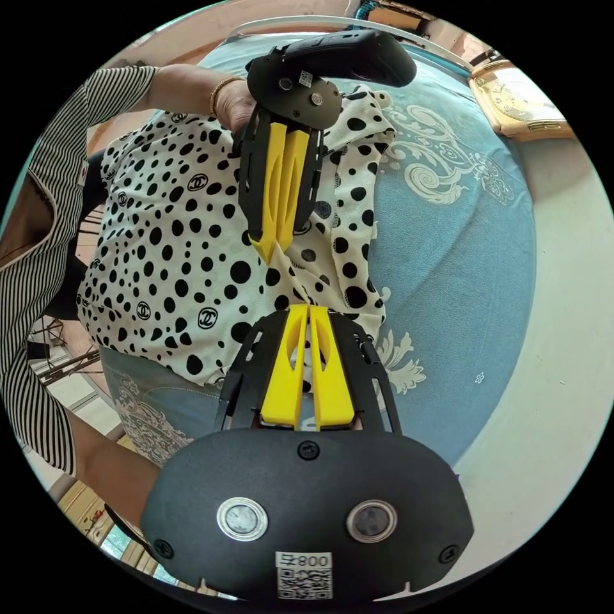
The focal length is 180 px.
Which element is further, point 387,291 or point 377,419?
point 387,291

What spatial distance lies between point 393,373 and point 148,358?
0.369 metres

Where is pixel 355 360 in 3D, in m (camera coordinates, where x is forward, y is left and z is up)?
(0.080, -0.023, -0.023)

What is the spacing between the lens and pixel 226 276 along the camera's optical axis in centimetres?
19.5

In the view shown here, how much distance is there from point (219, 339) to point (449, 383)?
32.5cm

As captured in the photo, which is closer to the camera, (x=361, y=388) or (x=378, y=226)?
(x=361, y=388)

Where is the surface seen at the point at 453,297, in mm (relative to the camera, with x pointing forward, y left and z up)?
(186, -189, 18)

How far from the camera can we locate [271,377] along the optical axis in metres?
0.072

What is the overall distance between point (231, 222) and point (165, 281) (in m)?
0.126

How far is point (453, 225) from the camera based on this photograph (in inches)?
6.72

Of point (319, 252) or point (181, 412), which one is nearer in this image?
point (319, 252)

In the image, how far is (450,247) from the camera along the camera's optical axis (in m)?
0.176

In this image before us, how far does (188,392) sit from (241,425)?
25.3 cm

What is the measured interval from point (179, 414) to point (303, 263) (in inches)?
12.83

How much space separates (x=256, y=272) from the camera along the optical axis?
0.191m

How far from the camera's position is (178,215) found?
0.605 ft

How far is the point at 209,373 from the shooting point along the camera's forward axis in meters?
0.213

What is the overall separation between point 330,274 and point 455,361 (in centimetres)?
21.7

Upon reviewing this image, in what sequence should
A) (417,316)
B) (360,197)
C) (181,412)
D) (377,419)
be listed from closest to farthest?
(377,419) → (360,197) → (417,316) → (181,412)

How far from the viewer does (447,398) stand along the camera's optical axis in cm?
20.6

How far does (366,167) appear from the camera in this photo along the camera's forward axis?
16.3cm

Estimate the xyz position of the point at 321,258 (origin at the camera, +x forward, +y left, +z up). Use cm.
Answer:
(18.7, -1.6, 5.8)

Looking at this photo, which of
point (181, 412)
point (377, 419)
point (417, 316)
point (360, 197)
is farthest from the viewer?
point (181, 412)
